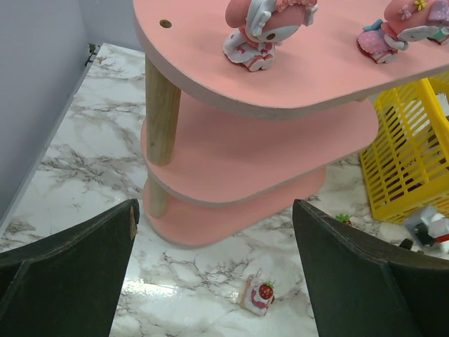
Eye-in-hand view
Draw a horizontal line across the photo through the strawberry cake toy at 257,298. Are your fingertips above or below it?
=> Above
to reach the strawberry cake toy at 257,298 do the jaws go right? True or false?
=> True
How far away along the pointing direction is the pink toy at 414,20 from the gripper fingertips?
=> 12.8 cm
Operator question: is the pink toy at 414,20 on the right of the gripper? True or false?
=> True
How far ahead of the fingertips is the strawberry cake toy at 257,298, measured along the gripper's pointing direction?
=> 3.6 cm
